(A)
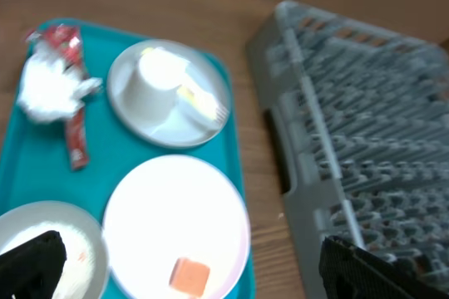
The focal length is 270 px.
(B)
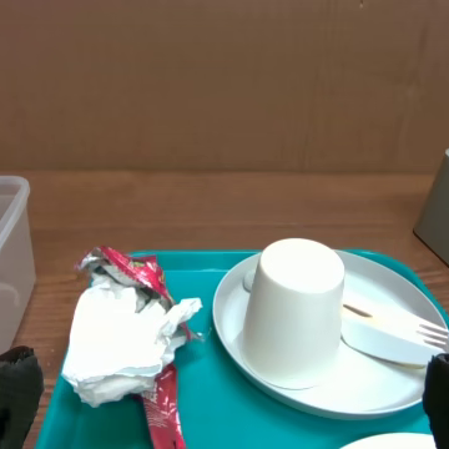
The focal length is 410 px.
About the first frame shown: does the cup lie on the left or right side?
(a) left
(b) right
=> (a)
